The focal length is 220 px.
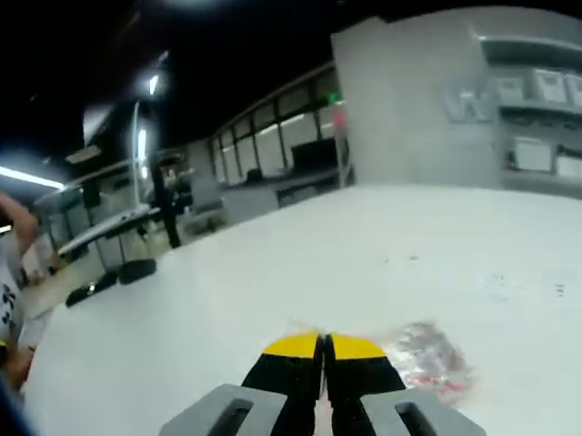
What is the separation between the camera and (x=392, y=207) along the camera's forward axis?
55.1 centimetres

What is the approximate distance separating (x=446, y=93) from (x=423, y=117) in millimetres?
406

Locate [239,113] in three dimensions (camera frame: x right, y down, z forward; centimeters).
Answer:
(-118.3, -232.7, 455.9)

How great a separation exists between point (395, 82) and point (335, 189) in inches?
57.89

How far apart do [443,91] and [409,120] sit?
0.543 metres

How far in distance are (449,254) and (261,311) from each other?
266 millimetres

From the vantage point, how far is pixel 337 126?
8.331ft

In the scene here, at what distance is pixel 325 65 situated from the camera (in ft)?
9.655

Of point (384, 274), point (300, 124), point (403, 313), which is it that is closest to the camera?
point (403, 313)

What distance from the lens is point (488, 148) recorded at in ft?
5.031

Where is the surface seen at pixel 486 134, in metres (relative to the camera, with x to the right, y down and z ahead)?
(1.923, -0.896, 1.511)

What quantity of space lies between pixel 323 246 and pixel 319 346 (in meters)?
0.296

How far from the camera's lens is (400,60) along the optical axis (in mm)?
1879

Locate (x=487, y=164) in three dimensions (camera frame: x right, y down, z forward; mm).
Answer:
(1963, -592, 1591)

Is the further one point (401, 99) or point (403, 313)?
point (401, 99)

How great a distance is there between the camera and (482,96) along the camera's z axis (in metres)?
1.404

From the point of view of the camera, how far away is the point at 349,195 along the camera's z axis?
82.1cm

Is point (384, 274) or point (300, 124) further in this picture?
point (300, 124)

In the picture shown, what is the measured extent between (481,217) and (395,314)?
364 mm

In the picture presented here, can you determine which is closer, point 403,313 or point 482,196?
point 403,313

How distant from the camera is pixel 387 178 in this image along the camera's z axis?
2.389 meters

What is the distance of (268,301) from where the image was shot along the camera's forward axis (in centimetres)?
25.5

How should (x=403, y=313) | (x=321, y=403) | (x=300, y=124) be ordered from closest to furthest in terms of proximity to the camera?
1. (x=321, y=403)
2. (x=403, y=313)
3. (x=300, y=124)
